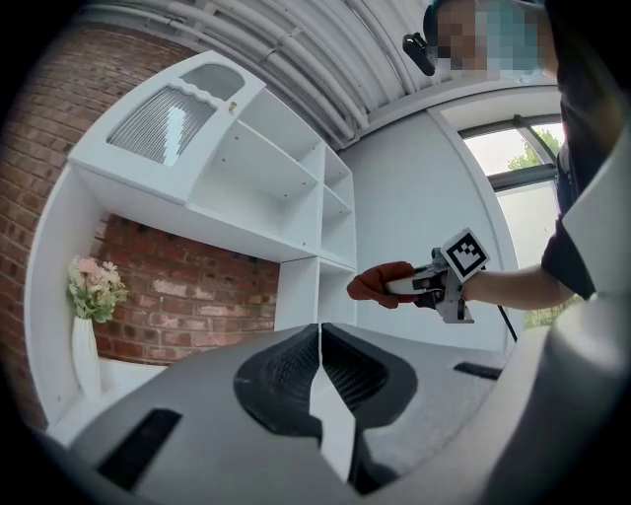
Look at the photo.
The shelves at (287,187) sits 25.6 inches from the camera.
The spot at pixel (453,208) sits 29.5 inches from the camera.
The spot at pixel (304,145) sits 28.8 inches from the camera.
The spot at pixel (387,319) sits 34.0 inches from the camera.
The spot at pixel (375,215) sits 44.2 inches from the camera.
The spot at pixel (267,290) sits 27.2 inches from the camera.
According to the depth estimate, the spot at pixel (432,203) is 33.4 inches from the camera.
